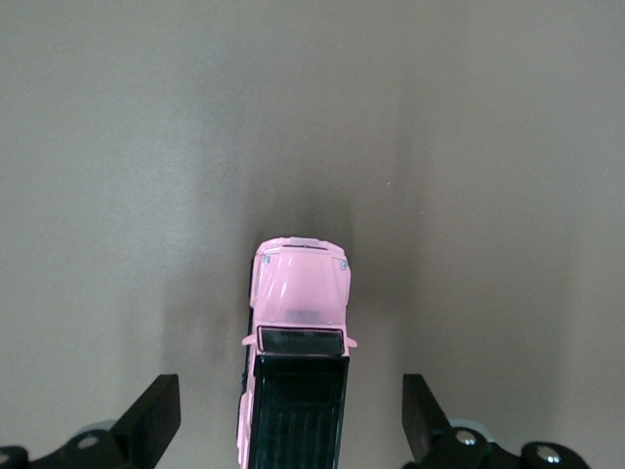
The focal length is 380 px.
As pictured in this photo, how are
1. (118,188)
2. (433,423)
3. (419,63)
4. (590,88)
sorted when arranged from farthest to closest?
(590,88) > (419,63) > (118,188) > (433,423)

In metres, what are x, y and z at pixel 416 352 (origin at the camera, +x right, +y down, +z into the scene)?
(0.061, 0.069, 0.229)

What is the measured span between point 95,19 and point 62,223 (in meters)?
0.10

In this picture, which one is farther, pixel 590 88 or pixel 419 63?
pixel 590 88

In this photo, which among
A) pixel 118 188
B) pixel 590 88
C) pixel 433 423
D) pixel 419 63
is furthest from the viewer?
pixel 590 88

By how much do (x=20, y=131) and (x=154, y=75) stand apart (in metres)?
0.07

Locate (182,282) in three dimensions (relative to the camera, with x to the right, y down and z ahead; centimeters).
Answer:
(-7.2, 2.4, 20.3)

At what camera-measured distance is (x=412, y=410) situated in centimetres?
13.2

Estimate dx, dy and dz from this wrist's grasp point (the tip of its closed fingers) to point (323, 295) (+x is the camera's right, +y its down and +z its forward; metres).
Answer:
(0.014, -0.034, 0.025)

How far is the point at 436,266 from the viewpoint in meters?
0.23

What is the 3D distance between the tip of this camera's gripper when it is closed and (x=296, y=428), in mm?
25

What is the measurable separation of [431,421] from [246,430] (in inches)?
3.91

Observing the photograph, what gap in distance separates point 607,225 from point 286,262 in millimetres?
216

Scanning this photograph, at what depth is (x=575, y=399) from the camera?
25.2 centimetres

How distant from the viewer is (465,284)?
0.23 meters

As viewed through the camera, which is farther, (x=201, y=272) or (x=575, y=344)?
(x=575, y=344)

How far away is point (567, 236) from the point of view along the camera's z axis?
0.24 m

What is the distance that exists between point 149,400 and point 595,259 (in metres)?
0.27

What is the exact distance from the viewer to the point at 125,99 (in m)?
0.19

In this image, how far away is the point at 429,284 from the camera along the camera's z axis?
0.23 m

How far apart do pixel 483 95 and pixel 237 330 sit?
0.655ft

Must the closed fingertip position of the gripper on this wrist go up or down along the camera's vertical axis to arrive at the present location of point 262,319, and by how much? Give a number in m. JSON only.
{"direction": "up", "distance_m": 0.023}

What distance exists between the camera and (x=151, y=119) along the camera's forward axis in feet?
0.64

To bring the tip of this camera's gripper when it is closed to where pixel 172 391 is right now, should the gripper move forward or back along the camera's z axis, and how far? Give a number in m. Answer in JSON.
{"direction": "back", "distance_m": 0.019}

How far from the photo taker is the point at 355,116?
0.21 metres

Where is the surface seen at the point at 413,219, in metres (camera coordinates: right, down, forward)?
(0.058, -0.011, 0.223)

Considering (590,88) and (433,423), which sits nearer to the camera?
(433,423)
